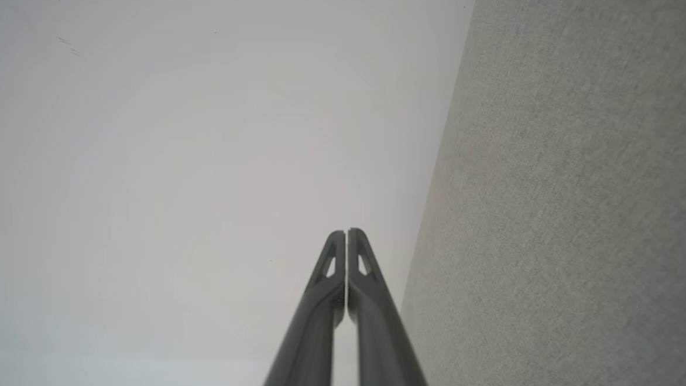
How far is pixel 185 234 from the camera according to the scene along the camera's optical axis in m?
0.608

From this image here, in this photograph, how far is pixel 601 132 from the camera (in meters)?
0.146

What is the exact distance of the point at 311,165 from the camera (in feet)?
1.818

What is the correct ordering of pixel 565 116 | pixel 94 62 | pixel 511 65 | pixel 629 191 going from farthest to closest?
pixel 94 62 > pixel 511 65 > pixel 565 116 > pixel 629 191

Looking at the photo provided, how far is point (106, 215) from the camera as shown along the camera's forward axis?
57.1 centimetres

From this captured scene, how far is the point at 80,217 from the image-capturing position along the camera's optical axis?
0.566 metres

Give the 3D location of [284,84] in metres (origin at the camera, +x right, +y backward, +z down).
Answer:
(-0.101, -0.494, -0.186)

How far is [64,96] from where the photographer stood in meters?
0.471

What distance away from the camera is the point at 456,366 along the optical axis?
0.308m

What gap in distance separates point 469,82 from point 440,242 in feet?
0.634

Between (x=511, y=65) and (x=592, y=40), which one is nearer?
(x=592, y=40)

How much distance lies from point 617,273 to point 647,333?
28mm

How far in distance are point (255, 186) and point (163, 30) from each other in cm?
30.0

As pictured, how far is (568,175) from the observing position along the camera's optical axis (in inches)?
6.61

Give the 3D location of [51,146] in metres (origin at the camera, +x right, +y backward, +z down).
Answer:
(-0.532, -0.502, -0.085)

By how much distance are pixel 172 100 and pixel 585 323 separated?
59.4 centimetres

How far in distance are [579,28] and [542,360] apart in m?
0.205

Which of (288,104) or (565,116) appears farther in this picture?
(288,104)

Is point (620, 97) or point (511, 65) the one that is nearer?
point (620, 97)

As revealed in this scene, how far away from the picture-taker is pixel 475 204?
279mm

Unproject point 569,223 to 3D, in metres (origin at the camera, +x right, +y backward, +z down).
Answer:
(0.131, -0.166, 0.018)

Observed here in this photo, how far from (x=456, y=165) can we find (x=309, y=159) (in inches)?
11.56

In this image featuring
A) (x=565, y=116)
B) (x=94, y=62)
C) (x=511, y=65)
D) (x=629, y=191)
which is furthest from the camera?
(x=94, y=62)
